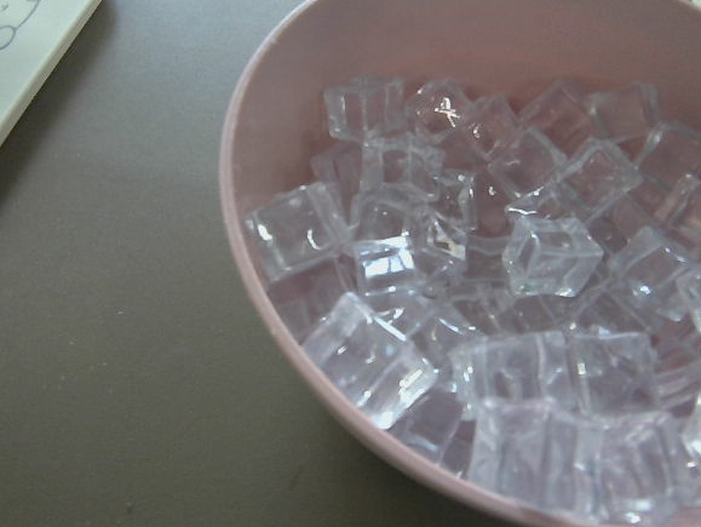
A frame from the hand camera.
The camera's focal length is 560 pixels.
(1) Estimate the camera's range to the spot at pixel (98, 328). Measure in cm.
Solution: 22.2 cm.
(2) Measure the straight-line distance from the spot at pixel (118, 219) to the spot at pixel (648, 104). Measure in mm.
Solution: 227 mm.
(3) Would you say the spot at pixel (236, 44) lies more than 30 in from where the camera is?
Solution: No.
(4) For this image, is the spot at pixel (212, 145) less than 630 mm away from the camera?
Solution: Yes.
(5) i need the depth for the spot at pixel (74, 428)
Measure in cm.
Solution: 20.4 cm.
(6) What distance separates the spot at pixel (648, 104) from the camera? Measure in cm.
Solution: 22.7 cm.
